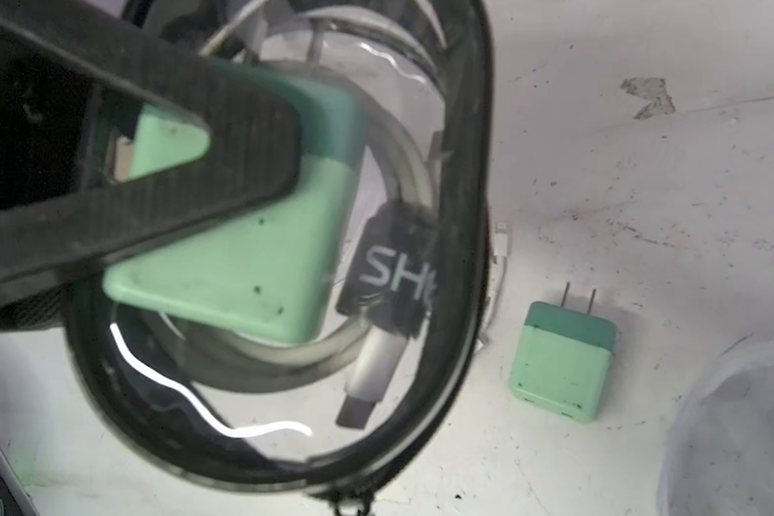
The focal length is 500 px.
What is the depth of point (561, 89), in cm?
31.7
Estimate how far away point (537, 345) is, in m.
0.244
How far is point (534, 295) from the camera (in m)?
0.279
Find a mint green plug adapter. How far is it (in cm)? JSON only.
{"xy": [567, 339], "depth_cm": 23.9}
